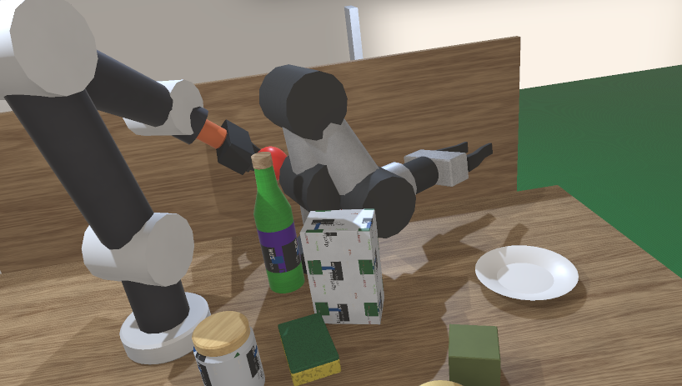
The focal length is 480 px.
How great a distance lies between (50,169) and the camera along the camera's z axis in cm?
112.3

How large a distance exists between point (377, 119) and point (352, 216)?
53.0 cm

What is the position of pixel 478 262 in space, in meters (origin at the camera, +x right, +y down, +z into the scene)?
(0.220, 0.110, 0.775)

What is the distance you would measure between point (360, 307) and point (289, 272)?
148 millimetres

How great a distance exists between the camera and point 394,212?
2.470ft

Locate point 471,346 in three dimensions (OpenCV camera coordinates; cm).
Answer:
(15.0, 17.6, 55.7)

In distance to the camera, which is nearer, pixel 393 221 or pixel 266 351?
pixel 266 351

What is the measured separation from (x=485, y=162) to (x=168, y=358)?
0.880m

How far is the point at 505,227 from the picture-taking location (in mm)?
896

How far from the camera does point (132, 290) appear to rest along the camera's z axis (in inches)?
25.75

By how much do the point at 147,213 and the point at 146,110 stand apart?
19.9 cm

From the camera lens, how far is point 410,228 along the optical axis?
3.074ft

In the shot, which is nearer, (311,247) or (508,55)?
(311,247)

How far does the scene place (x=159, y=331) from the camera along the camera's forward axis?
0.682 meters

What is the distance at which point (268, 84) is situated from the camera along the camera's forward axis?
747 millimetres

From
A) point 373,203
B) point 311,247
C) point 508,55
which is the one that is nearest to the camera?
point 311,247

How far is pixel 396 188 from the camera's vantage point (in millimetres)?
740

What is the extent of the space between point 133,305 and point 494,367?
18.84 inches

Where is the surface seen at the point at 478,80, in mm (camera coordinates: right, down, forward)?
(323, -265, 1143)

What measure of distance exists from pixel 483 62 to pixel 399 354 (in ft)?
2.481

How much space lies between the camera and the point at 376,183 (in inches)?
28.34

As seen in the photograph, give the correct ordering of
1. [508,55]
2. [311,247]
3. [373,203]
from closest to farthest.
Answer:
[311,247] → [373,203] → [508,55]
